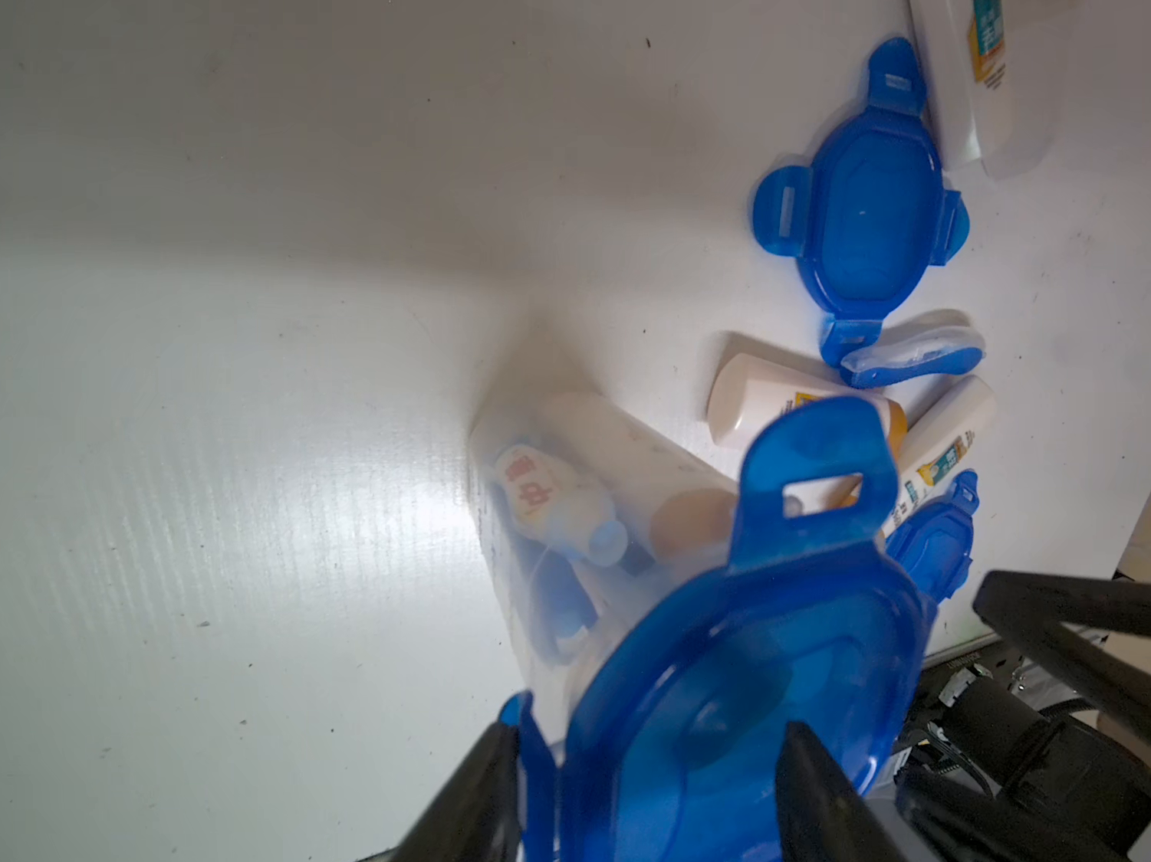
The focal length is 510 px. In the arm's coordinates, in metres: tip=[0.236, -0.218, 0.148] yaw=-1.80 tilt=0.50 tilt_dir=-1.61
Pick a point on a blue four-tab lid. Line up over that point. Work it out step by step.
Blue four-tab lid: pixel (863, 215)
Where the gripper would land: (648, 749)
Gap right in the picture ≈ 0.171 m
Gap up in the picture ≈ 0.092 m
Picture right, in the arm's axes = (cos(yaw), sin(yaw)) = (cos(-1.80), sin(-1.80)) = (-0.227, -0.974)
Picture up, in the arm's axes = (-sin(yaw), cos(yaw)) = (0.974, -0.227)
Move = gap right × picture right + gap up × picture up = 0.171 × (-0.227, -0.974) + 0.092 × (0.974, -0.227) = (0.051, -0.187) m
Goal = tip + move = (0.236, -0.218) + (0.051, -0.187) = (0.287, -0.405) m
Length of the move = √(0.051² + (-0.187)²) = 0.194 m
Lined up already (within 0.02 m)? 0.194 ≥ 0.02, so no
